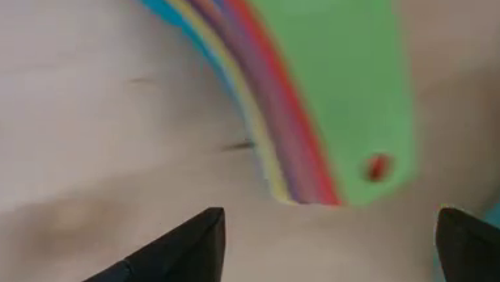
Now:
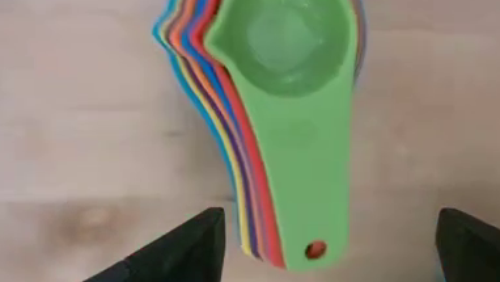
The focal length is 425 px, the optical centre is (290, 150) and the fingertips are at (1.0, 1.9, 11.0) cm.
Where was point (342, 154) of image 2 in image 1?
[389, 18]
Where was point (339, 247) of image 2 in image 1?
[409, 158]
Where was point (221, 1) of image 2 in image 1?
out of view
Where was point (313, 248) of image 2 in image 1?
[377, 166]
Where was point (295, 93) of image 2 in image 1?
out of view
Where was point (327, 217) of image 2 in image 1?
[386, 118]
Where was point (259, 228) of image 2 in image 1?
[296, 157]
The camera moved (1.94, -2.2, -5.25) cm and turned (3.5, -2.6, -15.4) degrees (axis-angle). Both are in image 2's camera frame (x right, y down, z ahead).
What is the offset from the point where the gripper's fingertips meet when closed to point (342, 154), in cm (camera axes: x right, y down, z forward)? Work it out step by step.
Match in image 1: (389, 18)
Lens distortion: small
Without the rotation = (389, 18) rotated by (-3.5, 2.6, 15.4) degrees = (436, 77)
Parallax in x = 436 − 342 = 94 px
Pixels from centre = 436 − 290 = 146 px
Depth = (focal length × move right − pixels from centre × move ahead) ÷ parallax = (425 × 1.94 − 146 × (-5.25)) ÷ 94 = (824.5 − (-766.5)) ÷ 94 = 1591 ÷ 94 = 16.9 cm
Right of the camera = (x − centre x) × depth ÷ focal length = (342 − 290) × 16.9 ÷ 425 = 2.1 cm
Down from the camera = (y − centre y) × depth ÷ focal length = (154 − 150) × 16.9 ÷ 425 = 0.2 cm
Offset = (right, down, depth) − fingertips = (2.1, 0.2, 16.9) − (1.0, 1.9, 11.0) = (1.1, -1.7, 5.9) cm
Would the fingertips close on that exact spot? no
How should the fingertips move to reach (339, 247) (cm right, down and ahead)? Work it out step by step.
Match in image 1: (409, 158)
Lens distortion: small
Without the rotation = (409, 158) rotated by (-3.5, 2.6, 15.4) degrees = (420, 219)
Parallax in x = 420 − 339 = 81 px
Pixels from centre = 420 − 290 = 130 px
Depth = (focal length × move right − pixels from centre × move ahead) ÷ parallax = (425 × 1.94 − 130 × (-5.25)) ÷ 81 = (824.5 − (-682.5)) ÷ 81 = 1507 ÷ 81 = 18.6 cm
Right of the camera = (x − centre x) × depth ÷ focal length = (339 − 290) × 18.6 ÷ 425 = 2.1 cm
Down from the camera = (y − centre y) × depth ÷ focal length = (247 − 150) × 18.6 ÷ 425 = 4.2 cm
Offset = (right, down, depth) − fingertips = (2.1, 4.2, 18.6) − (1.0, 1.9, 11.0) = (1.1, 2.3, 7.6) cm
Would the fingertips close on that exact spot? no
